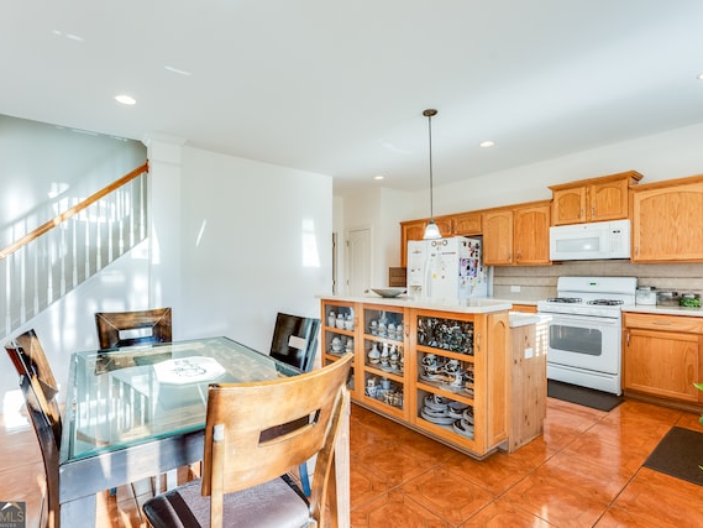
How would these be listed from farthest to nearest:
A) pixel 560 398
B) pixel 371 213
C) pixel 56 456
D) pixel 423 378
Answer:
pixel 371 213
pixel 560 398
pixel 423 378
pixel 56 456

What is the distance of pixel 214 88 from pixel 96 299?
7.71 feet

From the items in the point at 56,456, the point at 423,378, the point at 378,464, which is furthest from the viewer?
the point at 423,378

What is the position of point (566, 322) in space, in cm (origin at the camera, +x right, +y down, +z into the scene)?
(229, 62, 379)

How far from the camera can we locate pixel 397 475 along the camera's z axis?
216 cm

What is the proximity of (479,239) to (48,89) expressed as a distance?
493 cm

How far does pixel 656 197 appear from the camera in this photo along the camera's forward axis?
3464 millimetres

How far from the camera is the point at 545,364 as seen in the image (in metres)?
2.77

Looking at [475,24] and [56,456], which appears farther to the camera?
[475,24]

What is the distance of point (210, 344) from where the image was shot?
2430mm

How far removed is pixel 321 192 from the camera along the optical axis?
483 centimetres

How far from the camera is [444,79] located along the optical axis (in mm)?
2490

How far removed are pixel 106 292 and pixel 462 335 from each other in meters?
3.34

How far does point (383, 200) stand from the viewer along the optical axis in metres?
5.76

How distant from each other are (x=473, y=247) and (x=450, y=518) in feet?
12.0

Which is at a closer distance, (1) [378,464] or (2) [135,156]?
(1) [378,464]

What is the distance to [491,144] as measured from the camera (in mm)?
3838

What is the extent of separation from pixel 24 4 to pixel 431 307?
283cm

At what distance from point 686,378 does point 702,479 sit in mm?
1324

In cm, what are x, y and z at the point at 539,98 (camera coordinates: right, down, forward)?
(148, -131, 280)

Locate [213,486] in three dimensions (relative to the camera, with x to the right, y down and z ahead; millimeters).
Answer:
(-336, 539, 837)

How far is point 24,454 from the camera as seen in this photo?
7.80ft

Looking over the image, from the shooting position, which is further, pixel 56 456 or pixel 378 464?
pixel 378 464
